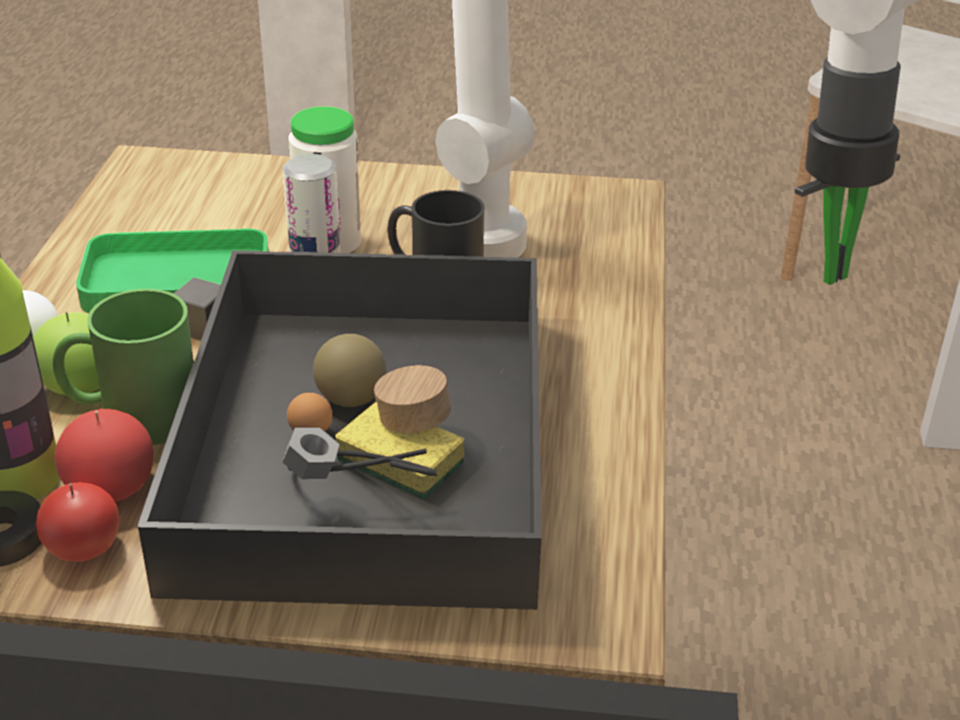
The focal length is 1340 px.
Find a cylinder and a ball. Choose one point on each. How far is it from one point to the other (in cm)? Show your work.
Cylinder: pixel (412, 399), depth ≈ 114.2 cm
Ball: pixel (309, 412), depth ≈ 117.6 cm
Offset across the image ≈ 9.3 cm
Depth offset = 117.6 - 114.2 = 3.4 cm
Distance = √(offset across the image² + depth offset²) = √(9.3² + 3.4²) = 9.9 cm
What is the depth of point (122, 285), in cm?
140.2
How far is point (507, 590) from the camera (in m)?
1.03
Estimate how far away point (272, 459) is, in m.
1.18
